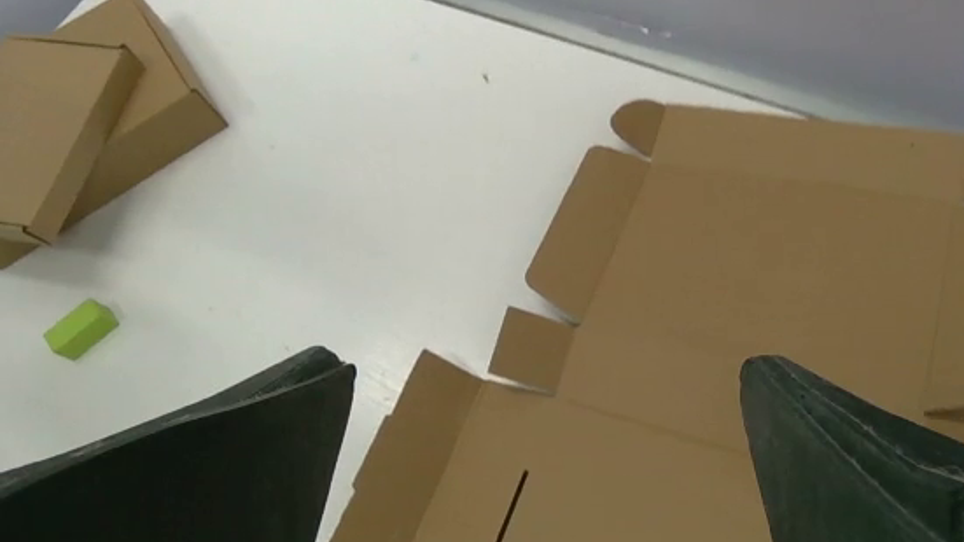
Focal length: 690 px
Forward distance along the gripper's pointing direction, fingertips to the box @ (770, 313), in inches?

~9.6 inches

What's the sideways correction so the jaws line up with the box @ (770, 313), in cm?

Right by 17.1 centimetres

